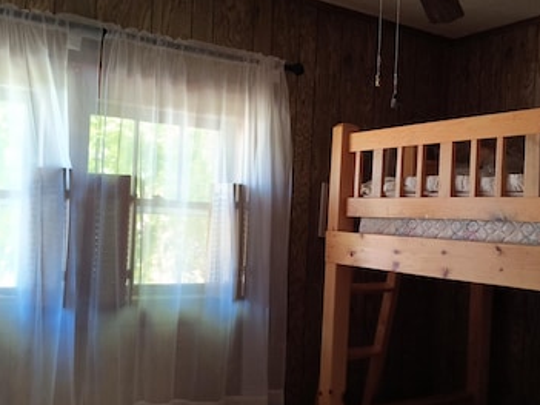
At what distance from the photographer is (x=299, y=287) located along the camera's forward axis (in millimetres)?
3032

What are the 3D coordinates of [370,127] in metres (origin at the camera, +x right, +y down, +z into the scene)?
(0.56, -0.42, 3.28)

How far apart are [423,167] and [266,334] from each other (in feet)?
3.73

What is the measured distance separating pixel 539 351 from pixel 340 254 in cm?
126

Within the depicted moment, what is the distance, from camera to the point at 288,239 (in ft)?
9.53

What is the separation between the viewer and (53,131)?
2428mm

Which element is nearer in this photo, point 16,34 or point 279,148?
point 16,34

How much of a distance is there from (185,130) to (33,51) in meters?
0.63

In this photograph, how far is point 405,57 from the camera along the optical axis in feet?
11.2

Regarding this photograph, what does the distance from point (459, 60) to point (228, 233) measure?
5.94ft

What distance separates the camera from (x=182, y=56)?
105 inches

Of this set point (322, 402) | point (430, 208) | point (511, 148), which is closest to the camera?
point (430, 208)

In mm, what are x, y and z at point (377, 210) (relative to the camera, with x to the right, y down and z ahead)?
(426, 30, 2305)

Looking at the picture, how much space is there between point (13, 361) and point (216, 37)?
1.60m

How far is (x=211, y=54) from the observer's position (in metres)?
2.74

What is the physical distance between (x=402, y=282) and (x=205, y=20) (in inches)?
68.0

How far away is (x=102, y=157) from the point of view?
8.25 ft

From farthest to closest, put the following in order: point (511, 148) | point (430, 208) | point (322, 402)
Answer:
1. point (511, 148)
2. point (322, 402)
3. point (430, 208)

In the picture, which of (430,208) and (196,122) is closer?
(430,208)

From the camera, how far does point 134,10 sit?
2675mm

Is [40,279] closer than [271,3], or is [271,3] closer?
[40,279]

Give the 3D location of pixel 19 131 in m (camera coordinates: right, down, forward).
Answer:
(-0.92, -0.26, 2.39)

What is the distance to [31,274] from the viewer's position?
237 centimetres
